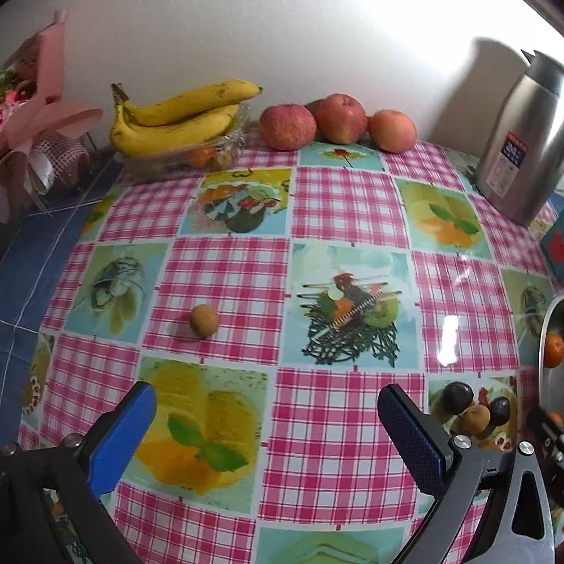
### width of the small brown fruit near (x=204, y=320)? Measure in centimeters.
2.4 centimeters

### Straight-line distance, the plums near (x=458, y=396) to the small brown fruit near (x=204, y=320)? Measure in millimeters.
211 millimeters

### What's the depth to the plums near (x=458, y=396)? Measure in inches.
6.2 inches

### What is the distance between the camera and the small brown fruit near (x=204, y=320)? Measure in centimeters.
20.5 centimeters

